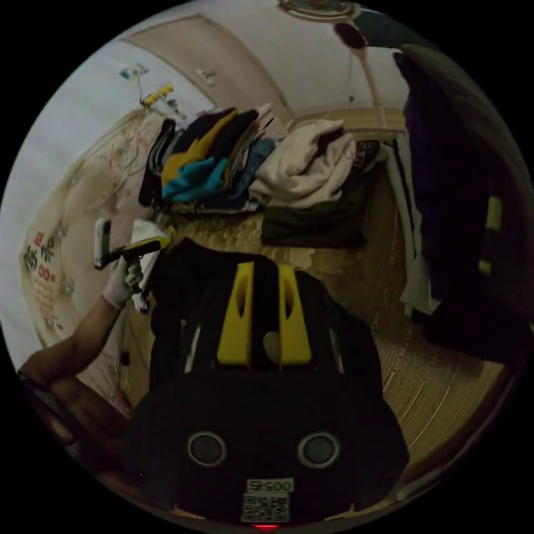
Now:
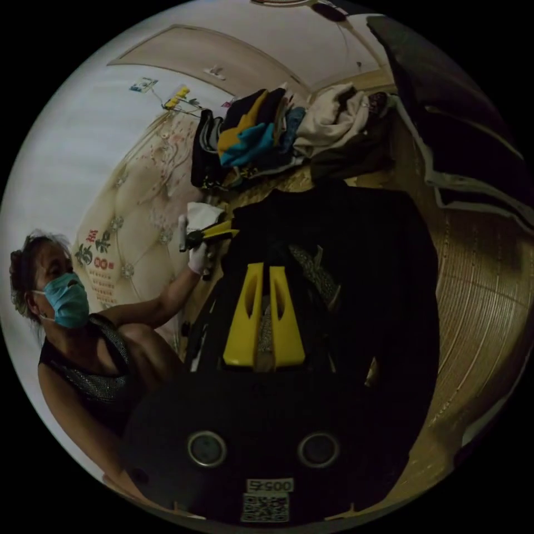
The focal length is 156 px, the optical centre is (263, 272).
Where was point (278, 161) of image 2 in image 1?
[228, 204]
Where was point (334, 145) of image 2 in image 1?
[296, 204]
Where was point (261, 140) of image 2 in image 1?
[208, 180]
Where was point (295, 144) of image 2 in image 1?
[251, 189]
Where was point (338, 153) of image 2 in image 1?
[297, 217]
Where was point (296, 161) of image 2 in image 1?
[250, 206]
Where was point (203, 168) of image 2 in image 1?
[149, 190]
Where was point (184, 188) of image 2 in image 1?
[133, 202]
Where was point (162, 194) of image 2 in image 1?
[110, 205]
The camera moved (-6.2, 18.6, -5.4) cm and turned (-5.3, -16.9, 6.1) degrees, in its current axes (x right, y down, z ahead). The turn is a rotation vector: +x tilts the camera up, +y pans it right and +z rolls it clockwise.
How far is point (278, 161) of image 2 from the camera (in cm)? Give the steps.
Same point in image 1: (228, 204)
Lens distortion: too large to triangulate
Estimated depth ~ 56.3 cm
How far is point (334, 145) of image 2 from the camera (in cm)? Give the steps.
Same point in image 1: (296, 204)
Lens distortion: too large to triangulate
Estimated depth ~ 37.2 cm
